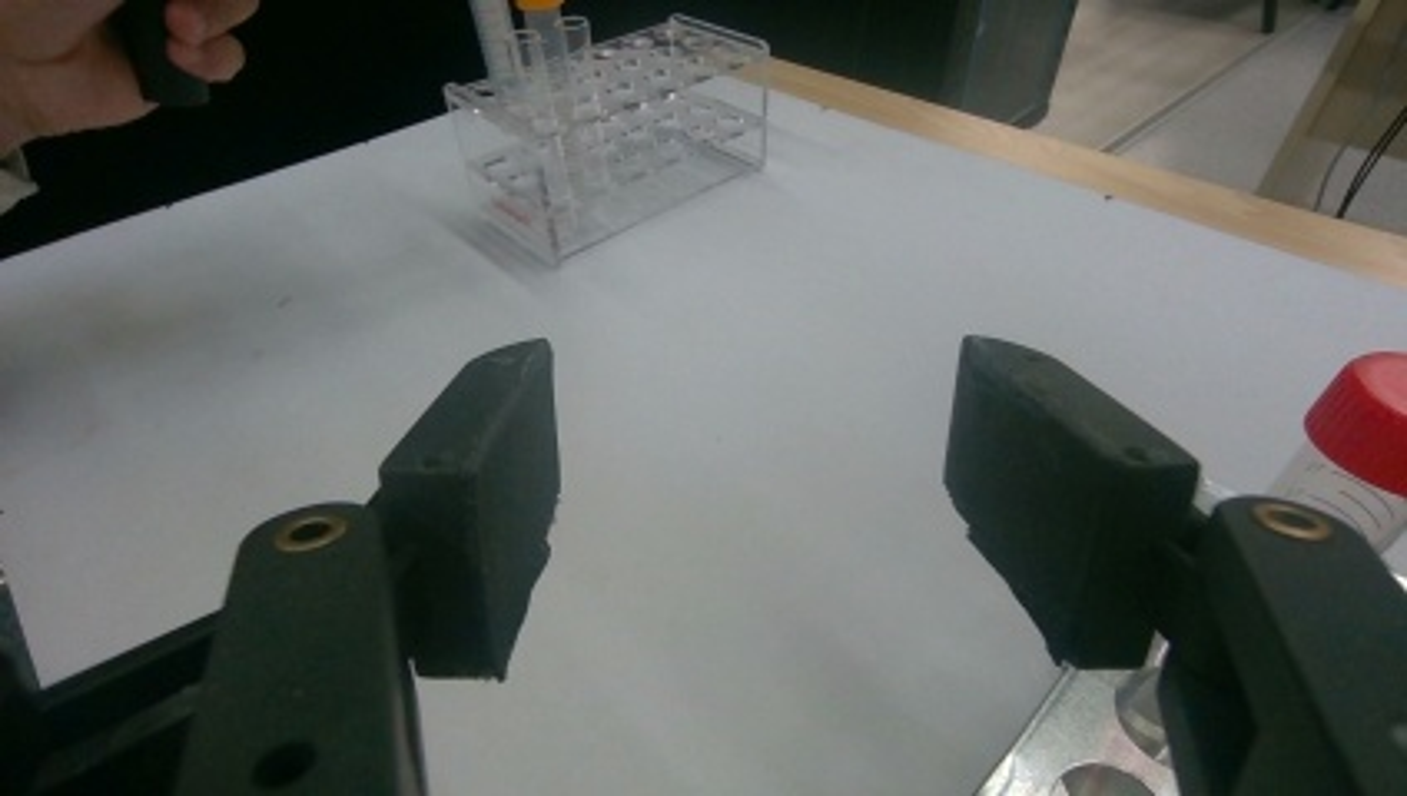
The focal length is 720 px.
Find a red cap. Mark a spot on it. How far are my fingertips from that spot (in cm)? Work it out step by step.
Where the fingertips would meet: at (759, 440), depth ≈ 11.2 cm
Red cap: at (1355, 422), depth ≈ 9.9 cm
Ahead = object depth - fingertip depth = 9.9 - 11.2 = -1.3 cm
Right of the fingertips ≈ 8.1 cm
Down from the fingertips ≈ -0.3 cm
Total distance = sqrt(ahead^2 + right^2 + down^2) = sqrt((-1.3)^2 + 8.1^2 + (-0.3)^2) = 8.2 cm
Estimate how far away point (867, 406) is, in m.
0.288
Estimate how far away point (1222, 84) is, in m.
2.295
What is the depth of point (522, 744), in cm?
19.6
